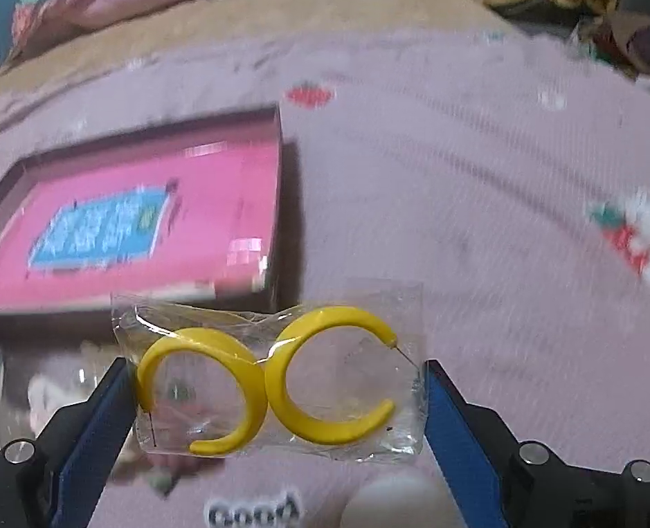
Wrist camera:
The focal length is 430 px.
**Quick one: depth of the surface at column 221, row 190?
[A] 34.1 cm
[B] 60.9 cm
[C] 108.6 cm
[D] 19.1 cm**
A

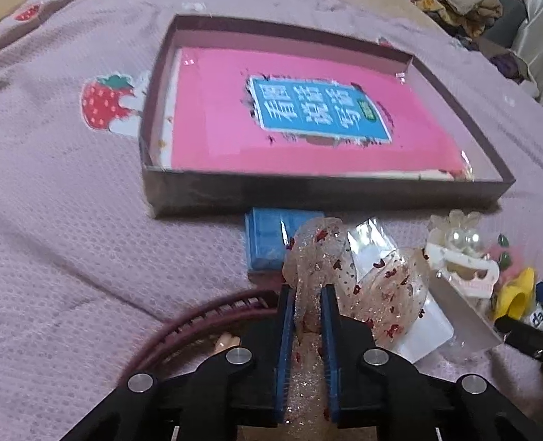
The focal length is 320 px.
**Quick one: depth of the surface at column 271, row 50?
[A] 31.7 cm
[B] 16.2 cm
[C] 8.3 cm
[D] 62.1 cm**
A

